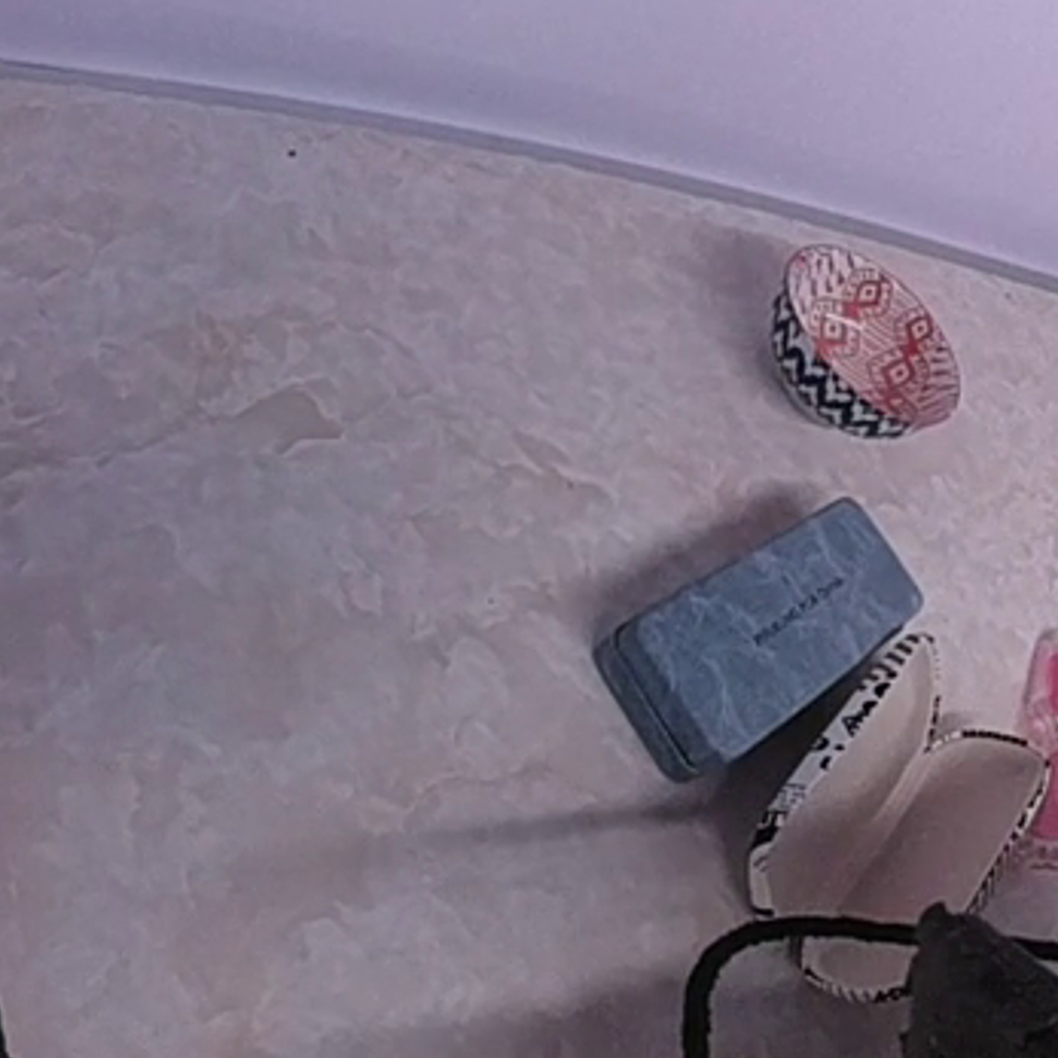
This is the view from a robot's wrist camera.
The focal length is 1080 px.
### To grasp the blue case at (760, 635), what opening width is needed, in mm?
66 mm.

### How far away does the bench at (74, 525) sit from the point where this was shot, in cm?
36.7 cm.

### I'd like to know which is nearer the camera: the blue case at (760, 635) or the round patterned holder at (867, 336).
The blue case.

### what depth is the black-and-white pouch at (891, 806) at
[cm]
43.4 cm.

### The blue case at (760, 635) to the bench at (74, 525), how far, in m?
0.266 m.

